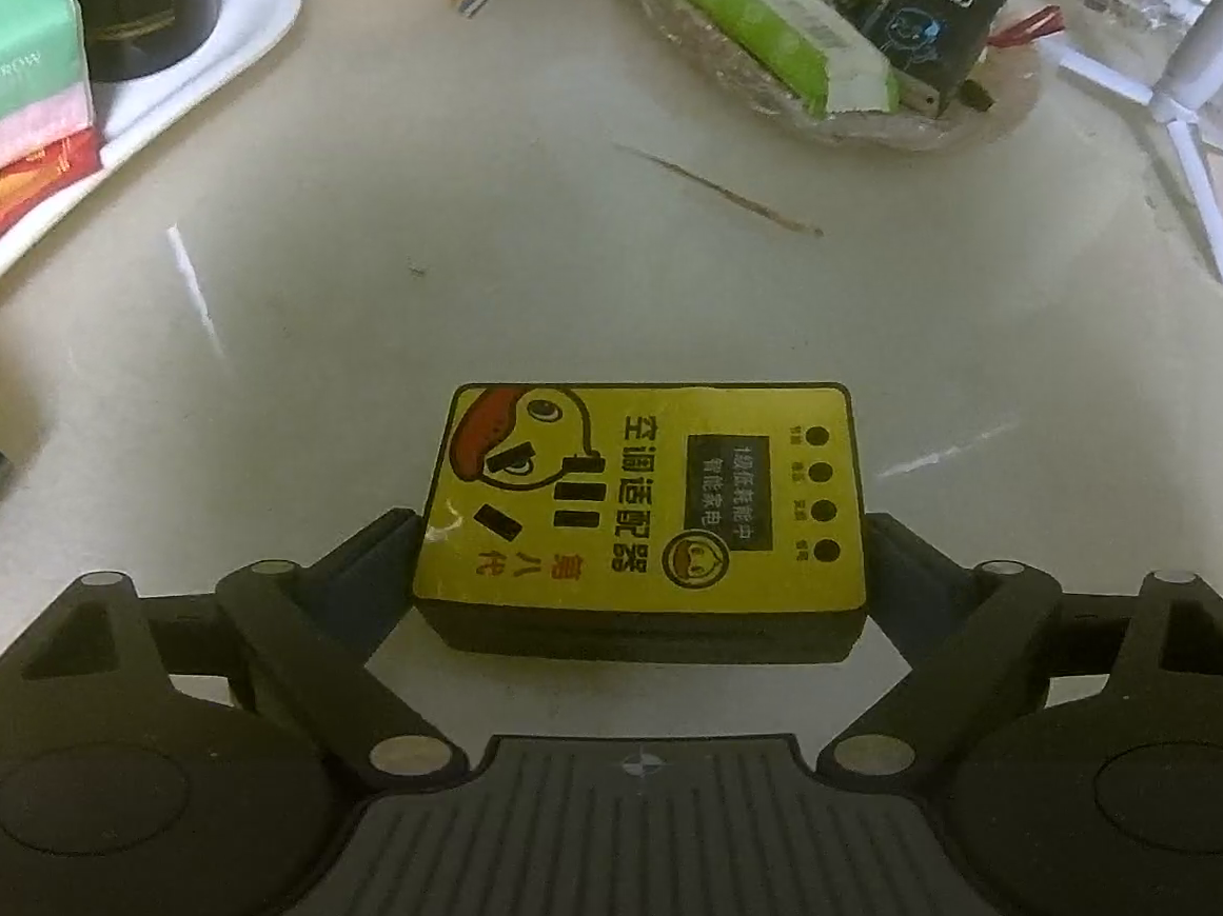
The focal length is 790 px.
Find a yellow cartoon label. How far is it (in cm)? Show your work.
Location: (568, 495)
Endpoints: (431, 497), (861, 499)
Apparent span = √((861 − 431)² + (499 − 497)²) = 430 px
Actual span ≈ 8.3 cm
Distance = focal length × actual span ÷ apparent span = 790 × 8.3 ÷ 430 = 15.2 cm
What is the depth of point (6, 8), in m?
0.157
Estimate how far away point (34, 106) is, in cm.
17.3
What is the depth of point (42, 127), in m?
0.180
